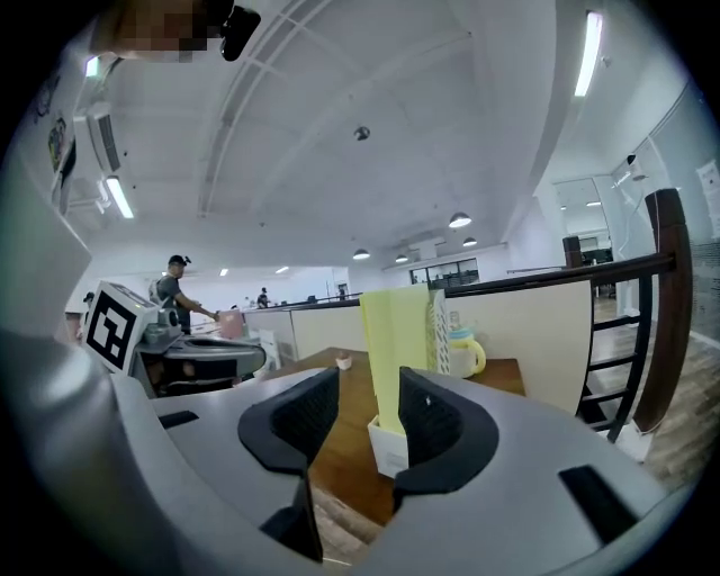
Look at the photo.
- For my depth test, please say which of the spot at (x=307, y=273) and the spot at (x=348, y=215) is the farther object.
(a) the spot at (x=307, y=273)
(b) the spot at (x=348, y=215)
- (a)
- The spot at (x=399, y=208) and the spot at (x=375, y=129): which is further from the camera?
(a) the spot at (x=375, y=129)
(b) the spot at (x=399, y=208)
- (b)
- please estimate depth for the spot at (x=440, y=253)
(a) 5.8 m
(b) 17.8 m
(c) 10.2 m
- (a)
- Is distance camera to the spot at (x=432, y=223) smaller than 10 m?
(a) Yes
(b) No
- (a)
